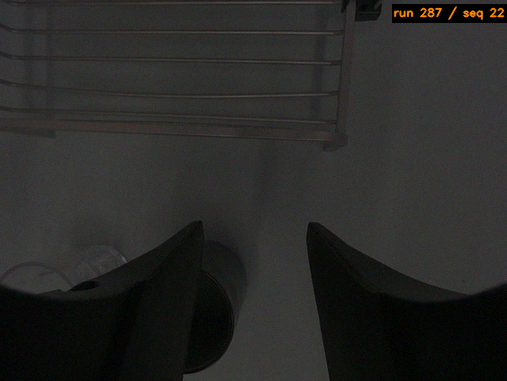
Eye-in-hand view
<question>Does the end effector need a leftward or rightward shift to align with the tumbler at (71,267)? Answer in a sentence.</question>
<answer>The answer is left.</answer>
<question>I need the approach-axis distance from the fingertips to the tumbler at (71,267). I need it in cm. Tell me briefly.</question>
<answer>Around 3.4 cm forward.</answer>
